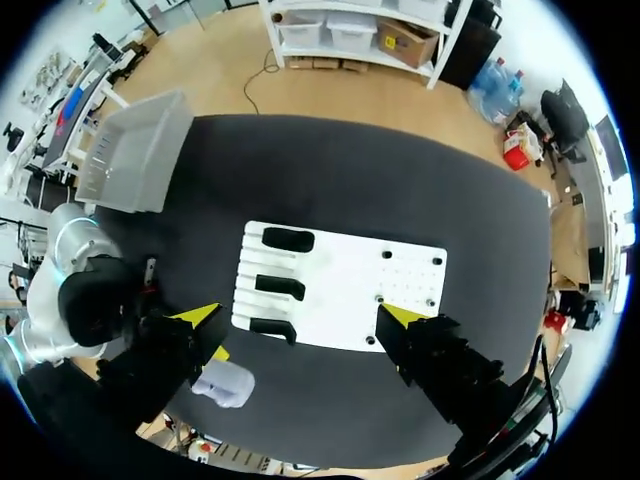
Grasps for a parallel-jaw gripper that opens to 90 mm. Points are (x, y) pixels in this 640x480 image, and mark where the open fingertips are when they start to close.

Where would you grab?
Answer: [[280, 300], [285, 268]]

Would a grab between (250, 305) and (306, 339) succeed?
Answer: Yes

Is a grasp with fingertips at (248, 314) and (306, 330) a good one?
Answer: Yes

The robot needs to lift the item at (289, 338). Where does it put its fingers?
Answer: [[274, 339], [278, 312]]

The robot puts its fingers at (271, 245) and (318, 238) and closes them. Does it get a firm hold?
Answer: No

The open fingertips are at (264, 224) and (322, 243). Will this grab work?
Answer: Yes

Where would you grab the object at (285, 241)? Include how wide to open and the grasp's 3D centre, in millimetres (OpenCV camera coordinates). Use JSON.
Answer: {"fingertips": [[287, 259], [293, 222]], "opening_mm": 48, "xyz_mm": [-23, 10, 276]}

